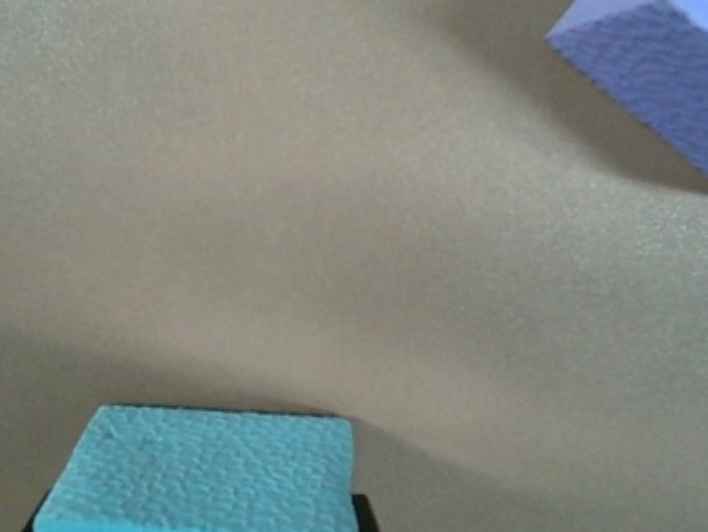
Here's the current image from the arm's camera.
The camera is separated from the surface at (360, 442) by 186 millimetres.
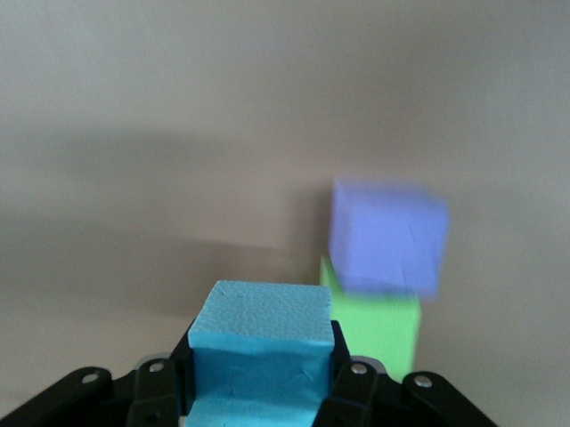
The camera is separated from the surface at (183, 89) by 235 millimetres.
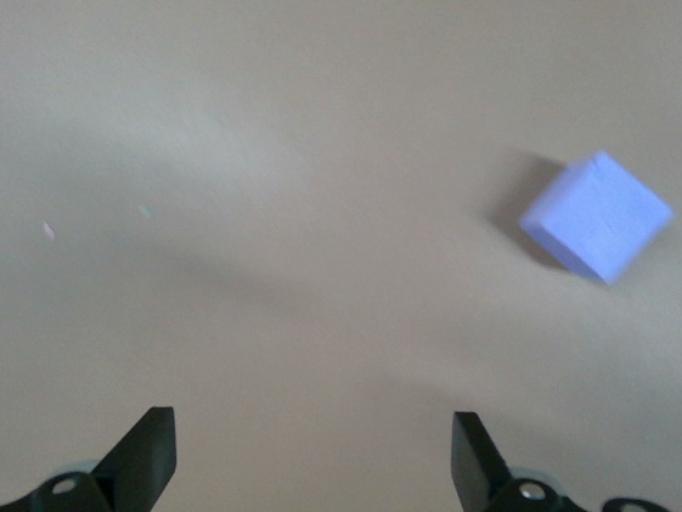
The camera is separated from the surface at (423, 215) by 377 millimetres.
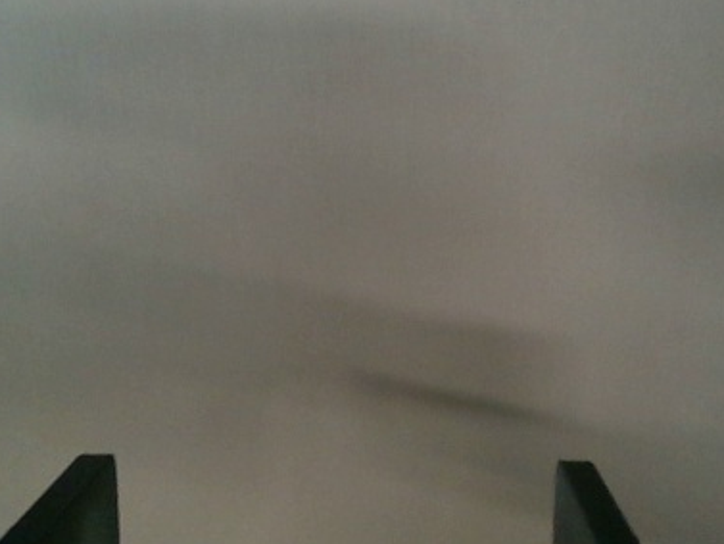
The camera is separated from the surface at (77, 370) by 253 millimetres.
